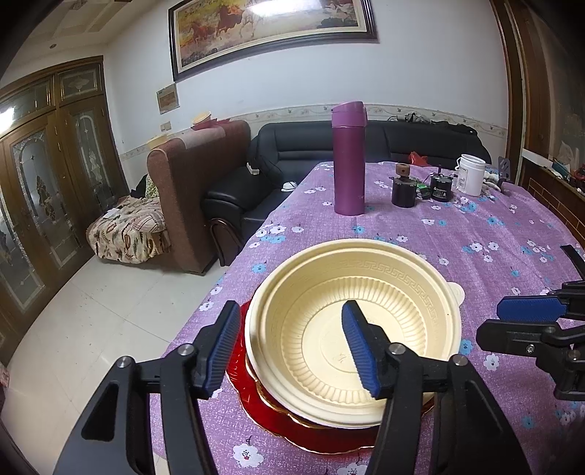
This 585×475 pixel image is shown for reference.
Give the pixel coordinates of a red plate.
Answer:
(311, 434)

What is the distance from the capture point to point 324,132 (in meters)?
1.467

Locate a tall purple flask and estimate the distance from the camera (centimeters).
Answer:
[348,156], 38.7 centimeters

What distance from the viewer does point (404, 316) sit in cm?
16.4

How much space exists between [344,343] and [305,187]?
475mm

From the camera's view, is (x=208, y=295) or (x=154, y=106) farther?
(x=154, y=106)

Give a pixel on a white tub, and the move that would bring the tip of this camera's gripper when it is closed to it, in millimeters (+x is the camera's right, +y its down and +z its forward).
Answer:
[471,175], offset (506, -235, 329)

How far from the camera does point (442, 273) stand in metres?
0.281

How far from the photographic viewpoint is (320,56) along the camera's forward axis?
4.249 feet

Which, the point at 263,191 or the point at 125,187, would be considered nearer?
the point at 263,191

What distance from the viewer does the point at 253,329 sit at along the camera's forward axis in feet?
0.456

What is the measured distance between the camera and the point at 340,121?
1.174ft

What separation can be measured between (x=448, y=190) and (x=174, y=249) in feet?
5.106

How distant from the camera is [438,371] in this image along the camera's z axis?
0.194 feet

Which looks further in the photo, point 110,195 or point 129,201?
point 110,195

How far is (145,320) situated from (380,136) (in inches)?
80.49

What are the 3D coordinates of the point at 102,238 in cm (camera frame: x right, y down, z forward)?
(-184.3, -8.0, 160.8)

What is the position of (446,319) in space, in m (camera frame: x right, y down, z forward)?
(0.106, 0.051, 0.121)

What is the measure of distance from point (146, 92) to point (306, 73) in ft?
6.104

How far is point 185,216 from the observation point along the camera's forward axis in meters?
1.266
